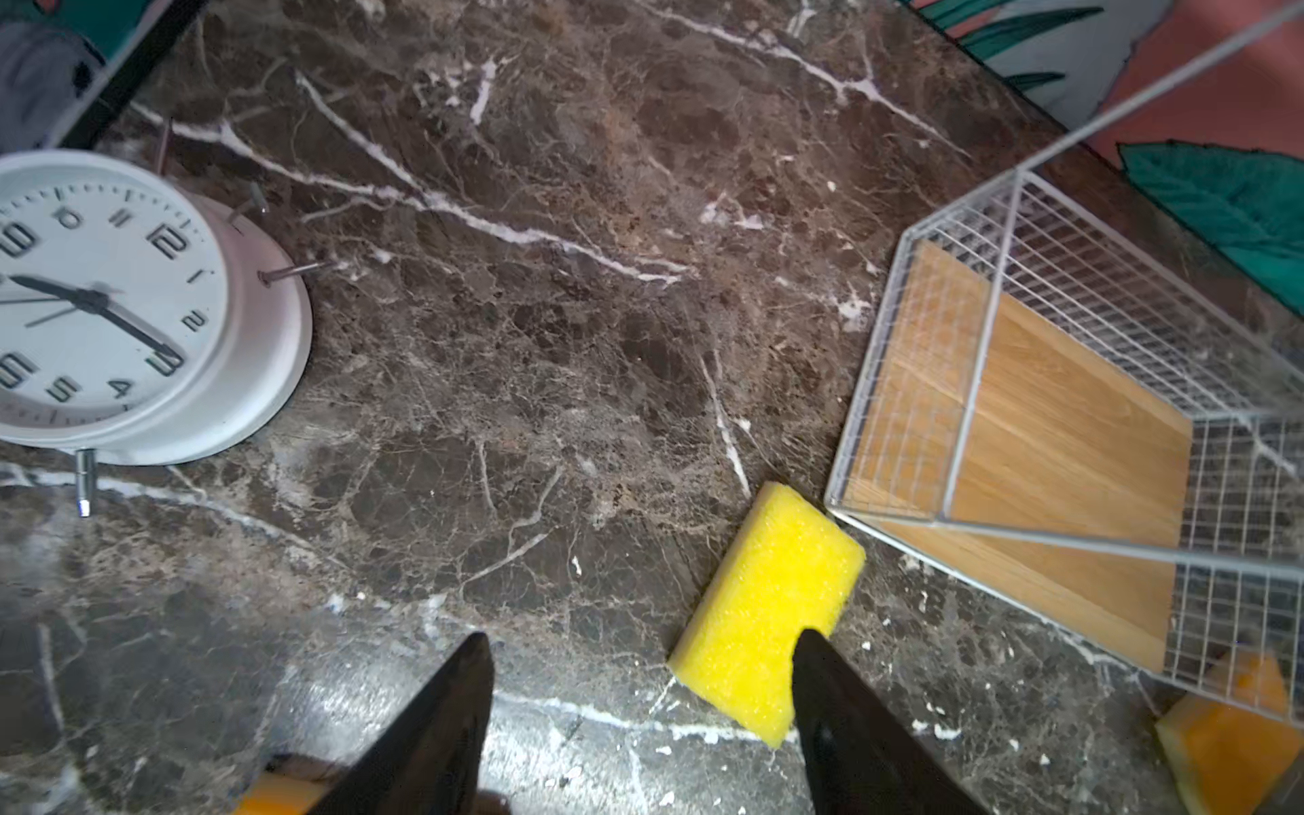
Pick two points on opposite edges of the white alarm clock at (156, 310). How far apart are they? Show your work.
True span: about 11.0 cm
Edge pixels: (156, 175), (156, 464)
Apparent span = 464 - 175 = 289 px
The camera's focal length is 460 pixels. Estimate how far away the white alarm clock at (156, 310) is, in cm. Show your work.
Distance from the camera = focal length * true span / apparent span = 460 * 11.0 / 289 = 17.5 cm
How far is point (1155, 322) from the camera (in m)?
0.393
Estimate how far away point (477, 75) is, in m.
0.267
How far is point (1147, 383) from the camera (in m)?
0.374
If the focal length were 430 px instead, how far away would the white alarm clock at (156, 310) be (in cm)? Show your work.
Distance from the camera = focal length * true span / apparent span = 430 * 11.0 / 289 = 16.4 cm
